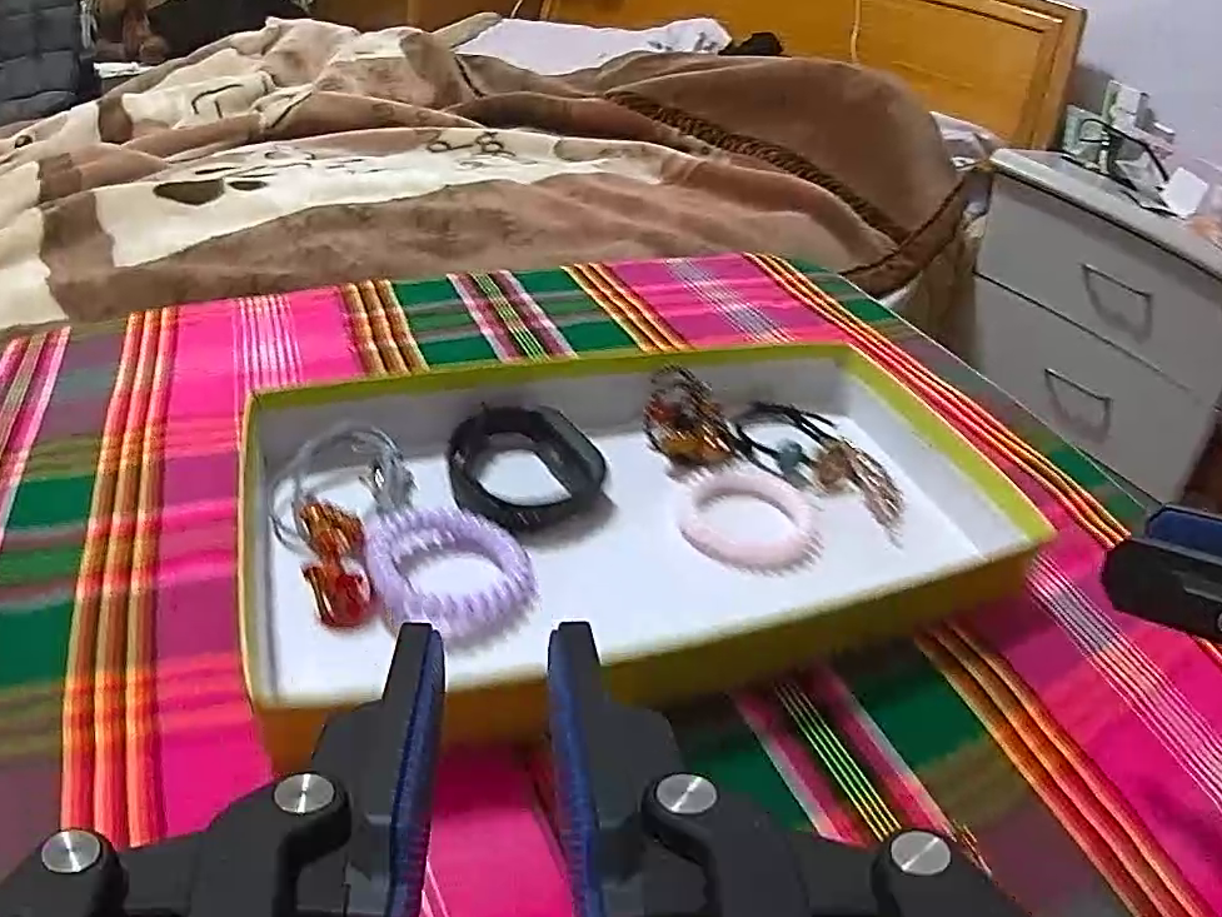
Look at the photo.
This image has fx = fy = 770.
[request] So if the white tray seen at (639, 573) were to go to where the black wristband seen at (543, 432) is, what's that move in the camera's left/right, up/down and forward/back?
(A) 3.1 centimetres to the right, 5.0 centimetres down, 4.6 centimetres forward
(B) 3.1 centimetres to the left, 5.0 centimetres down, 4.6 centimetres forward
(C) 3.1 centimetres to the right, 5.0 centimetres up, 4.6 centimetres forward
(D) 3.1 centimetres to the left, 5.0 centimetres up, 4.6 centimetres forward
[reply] D
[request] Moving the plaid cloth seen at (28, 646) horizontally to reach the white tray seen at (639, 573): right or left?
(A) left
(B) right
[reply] B
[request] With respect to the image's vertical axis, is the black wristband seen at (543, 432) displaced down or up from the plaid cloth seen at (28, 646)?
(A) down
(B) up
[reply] B
